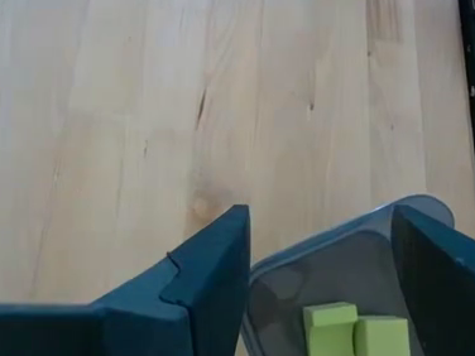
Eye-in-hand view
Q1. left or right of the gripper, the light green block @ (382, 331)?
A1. right

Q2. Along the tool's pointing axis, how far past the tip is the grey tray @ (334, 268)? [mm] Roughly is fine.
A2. roughly 157 mm

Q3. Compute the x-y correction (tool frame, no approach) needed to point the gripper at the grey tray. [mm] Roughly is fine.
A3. right by 30 mm and down by 123 mm

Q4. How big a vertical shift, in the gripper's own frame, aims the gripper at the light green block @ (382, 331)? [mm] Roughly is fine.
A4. down by 139 mm

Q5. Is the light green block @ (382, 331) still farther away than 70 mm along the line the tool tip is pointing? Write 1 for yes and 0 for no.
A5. 1

